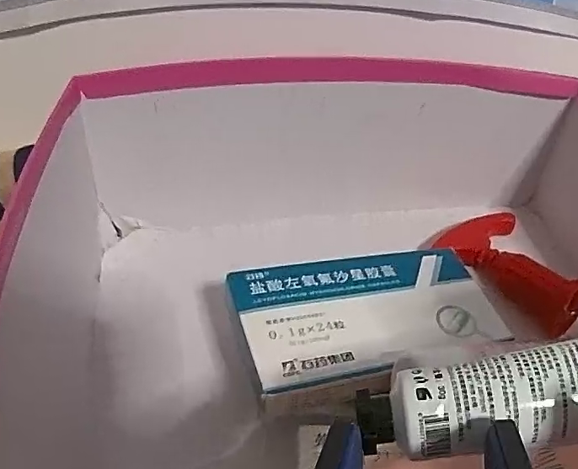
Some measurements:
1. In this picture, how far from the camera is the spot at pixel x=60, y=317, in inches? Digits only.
8.0
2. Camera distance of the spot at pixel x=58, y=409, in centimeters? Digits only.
18.2
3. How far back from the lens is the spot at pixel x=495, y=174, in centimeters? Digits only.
31.6
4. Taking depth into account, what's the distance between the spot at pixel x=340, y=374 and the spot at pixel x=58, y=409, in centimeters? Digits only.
11.3
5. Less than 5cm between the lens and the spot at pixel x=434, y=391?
nope
